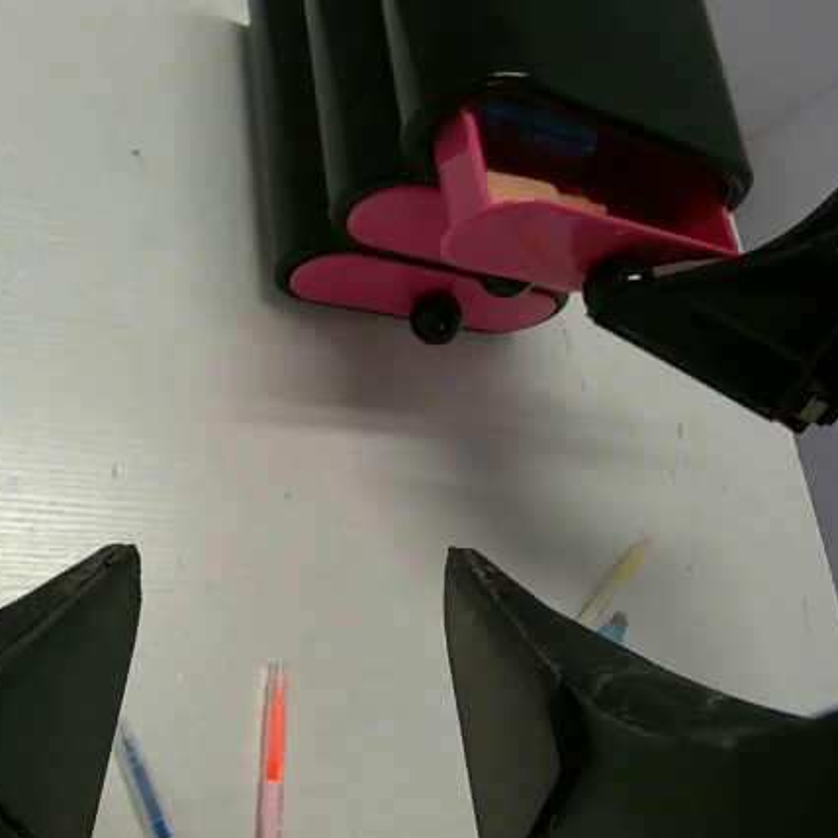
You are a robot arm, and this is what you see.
Prompt: What's the remaining forward stroke to the grey pen at column 159, row 833? Report lengths in mm.
Response: About 5 mm.

Prompt: how much left or right till im lined up with the grey pen at column 159, row 833
Report lengths in mm.
Response: 60 mm left.

Prompt: sideways move needed to align with the red pen at column 269, row 803? Report lengths in mm.
Response: 16 mm left.

Prompt: Ignoring left-right and up-down, how far ahead of the fingers along the tool axis is the red pen at column 269, row 803? Report lengths in mm.
Response: About 24 mm.

